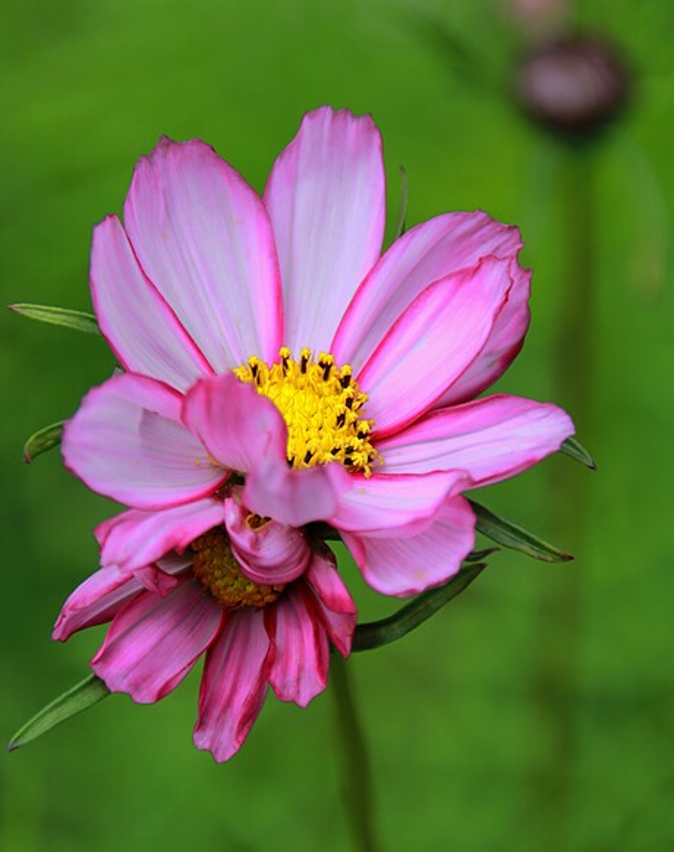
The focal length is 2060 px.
1. At what distance from the camera does the green leaf at (x=413, y=612) appear, in mm?
I'd say 229mm.
2. How wide is the pink petal at (x=326, y=219), so I know how far to open the claw, in mm?
14mm or so.
3. How wide is the green stem at (x=353, y=758) from the gripper's point of view, in mm?
Maybe 3mm.
4. Could you tell me how long the green leaf at (x=413, y=612) is in the real world, in mm?
I'd put the green leaf at (x=413, y=612) at 18mm.
5. What is the distance between the camera and the green stem at (x=353, y=758), in mm?
251mm or so.
6. distance from the green leaf at (x=413, y=612) to the pink flower at (x=286, y=411), in mm?
Roughly 38mm.
